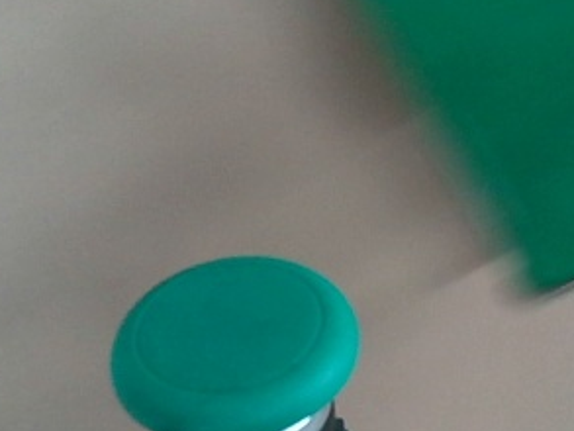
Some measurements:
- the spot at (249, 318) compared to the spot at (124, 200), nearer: The spot at (249, 318)
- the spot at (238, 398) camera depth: 104 mm
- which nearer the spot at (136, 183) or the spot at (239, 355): The spot at (239, 355)
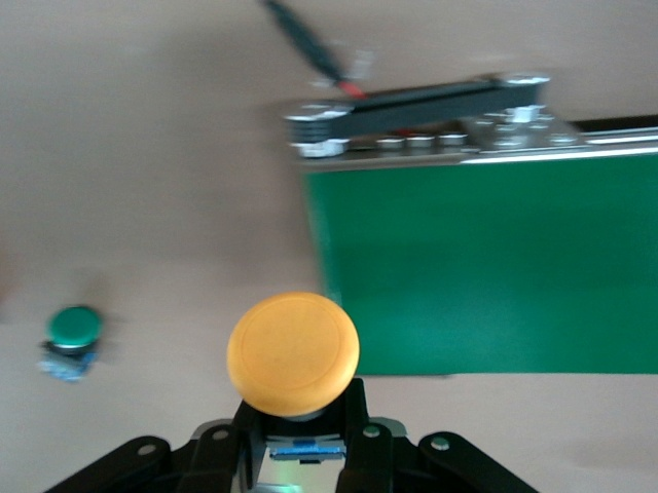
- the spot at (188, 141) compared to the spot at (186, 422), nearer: The spot at (188, 141)
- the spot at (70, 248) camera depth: 321 mm
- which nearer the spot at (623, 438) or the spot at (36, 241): The spot at (36, 241)
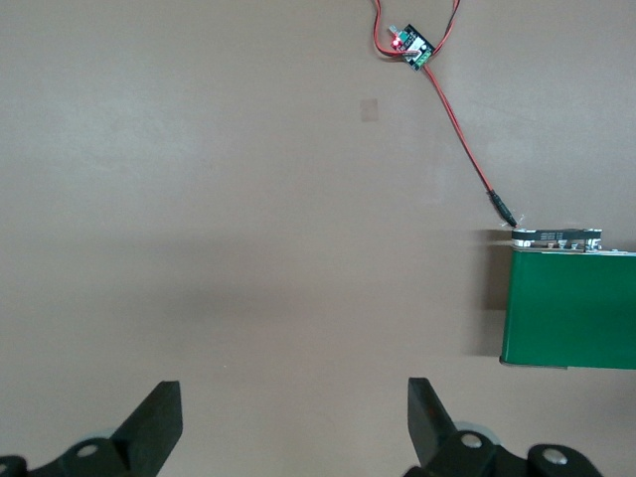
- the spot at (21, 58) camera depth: 537 mm
